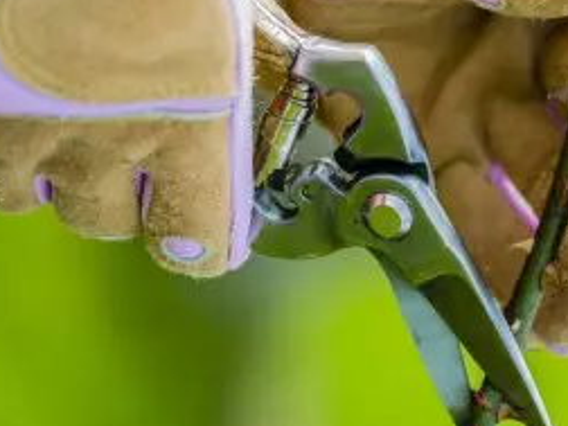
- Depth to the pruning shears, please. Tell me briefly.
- From the viewpoint of this photo, the pruning shears is 53.0 centimeters away.
